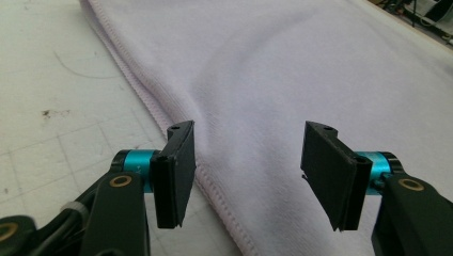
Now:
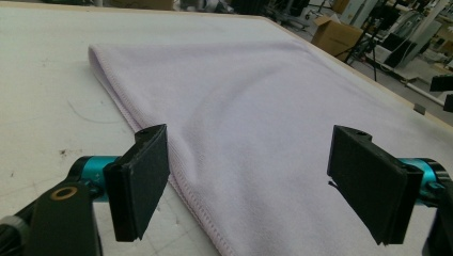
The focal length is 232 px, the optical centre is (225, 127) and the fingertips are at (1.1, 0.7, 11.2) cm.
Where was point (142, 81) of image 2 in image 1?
[143, 28]
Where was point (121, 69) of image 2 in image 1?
[117, 12]
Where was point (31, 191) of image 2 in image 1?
[5, 160]
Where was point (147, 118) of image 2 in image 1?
[148, 72]
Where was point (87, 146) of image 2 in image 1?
[76, 106]
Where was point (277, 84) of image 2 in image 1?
[307, 33]
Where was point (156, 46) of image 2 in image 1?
out of view
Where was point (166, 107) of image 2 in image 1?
[171, 58]
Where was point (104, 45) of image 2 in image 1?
out of view
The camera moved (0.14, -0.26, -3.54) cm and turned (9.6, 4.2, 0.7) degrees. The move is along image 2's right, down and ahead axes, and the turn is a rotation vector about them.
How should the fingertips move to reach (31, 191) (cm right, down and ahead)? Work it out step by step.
Same point in image 1: (5, 160)
Lens distortion: small
Without the rotation = (5, 160) rotated by (-9.6, -4.2, -0.7) degrees = (-40, 209)
Shift in x = -40 - 31 = -71 px
Pixels from centre = -40 - 225 = -265 px
Depth = (focal length * move right - pixels from centre * move ahead) / shift = (232 * 0.14 - (-265) * (-3.54)) / (-71) = (32.48 - 938.1) / (-71) = -905.62 / (-71) = 12.8 cm
Right of the camera = (x - centre x) * depth / focal length = (31 - 225) * 12.8 / 232 = -10.7 cm
Down from the camera = (y - centre y) * depth / focal length = (191 - 127) * 12.8 / 232 = 3.5 cm
Offset = (right, down, depth) - fingertips = (-10.7, 3.5, 12.8) - (1.1, 0.7, 11.2) = (-11.8, 2.8, 1.6) cm
Between the fingers? no
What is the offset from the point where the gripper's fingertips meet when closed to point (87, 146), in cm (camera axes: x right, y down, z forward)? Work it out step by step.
Same point in image 1: (76, 106)
Lens distortion: small
Without the rotation = (76, 106) rotated by (-9.6, -4.2, -0.7) degrees = (51, 147)
Shift in x = 51 - 87 = -36 px
Pixels from centre = 51 - 225 = -174 px
Depth = (focal length * move right - pixels from centre * move ahead) / shift = (232 * 0.14 - (-174) * (-3.54)) / (-36) = (32.48 - 615.96) / (-36) = -583.48 / (-36) = 16.2 cm
Right of the camera: about -9.8 cm
Down from the camera: about 1.4 cm
Offset = (right, down, depth) - fingertips = (-9.8, 1.4, 16.2) - (1.1, 0.7, 11.2) = (-10.9, 0.7, 5.0) cm
Between the fingers? no
